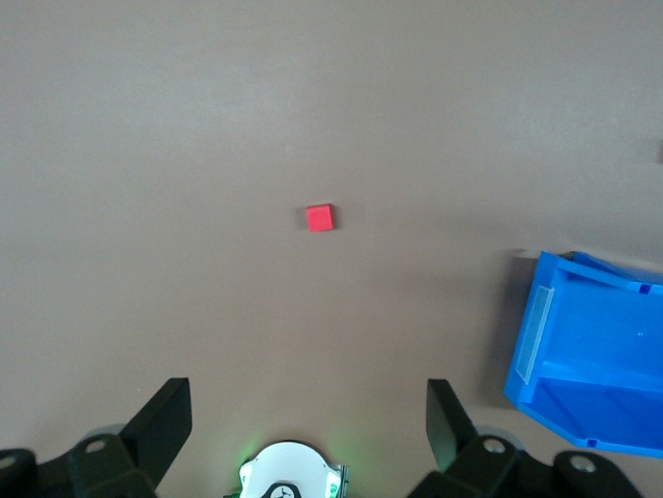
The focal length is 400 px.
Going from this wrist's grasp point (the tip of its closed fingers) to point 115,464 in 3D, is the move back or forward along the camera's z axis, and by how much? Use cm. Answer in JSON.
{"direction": "back", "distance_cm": 6.9}

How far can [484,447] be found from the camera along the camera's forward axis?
10.4cm

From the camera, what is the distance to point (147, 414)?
121 mm

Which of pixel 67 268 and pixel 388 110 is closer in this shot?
pixel 388 110

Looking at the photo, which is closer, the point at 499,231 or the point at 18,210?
the point at 499,231

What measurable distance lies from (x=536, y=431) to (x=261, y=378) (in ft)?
1.60

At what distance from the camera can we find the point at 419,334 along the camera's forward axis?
2.184 feet

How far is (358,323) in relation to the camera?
66.7cm

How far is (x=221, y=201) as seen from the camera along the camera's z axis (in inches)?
25.04

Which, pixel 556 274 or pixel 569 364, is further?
pixel 569 364

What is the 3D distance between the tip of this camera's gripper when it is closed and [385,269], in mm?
490

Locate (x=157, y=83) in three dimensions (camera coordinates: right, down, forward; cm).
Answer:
(-26.6, -25.6, 60.1)

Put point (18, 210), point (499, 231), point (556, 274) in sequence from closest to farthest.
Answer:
1. point (556, 274)
2. point (499, 231)
3. point (18, 210)

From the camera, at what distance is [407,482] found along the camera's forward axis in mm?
734

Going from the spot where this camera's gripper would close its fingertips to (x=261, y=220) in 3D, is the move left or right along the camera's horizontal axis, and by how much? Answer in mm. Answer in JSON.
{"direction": "left", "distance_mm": 106}

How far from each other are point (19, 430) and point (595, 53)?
3.813ft

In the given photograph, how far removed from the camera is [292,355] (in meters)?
0.69

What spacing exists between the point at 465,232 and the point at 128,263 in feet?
1.81

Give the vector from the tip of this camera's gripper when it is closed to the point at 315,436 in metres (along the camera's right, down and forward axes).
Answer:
(-0.024, 0.268, 0.559)

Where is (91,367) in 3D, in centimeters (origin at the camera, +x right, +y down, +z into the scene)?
(-43.9, 20.6, 71.9)

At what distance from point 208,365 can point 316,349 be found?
0.637 feet

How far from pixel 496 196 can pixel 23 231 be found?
2.535 ft

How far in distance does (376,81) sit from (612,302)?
500mm

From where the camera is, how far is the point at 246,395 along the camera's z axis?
712 mm

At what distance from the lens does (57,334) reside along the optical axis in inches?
27.87

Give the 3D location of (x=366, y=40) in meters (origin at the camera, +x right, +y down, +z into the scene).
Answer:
(0.045, -0.303, 0.569)

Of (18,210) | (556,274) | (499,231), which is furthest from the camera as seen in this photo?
(18,210)
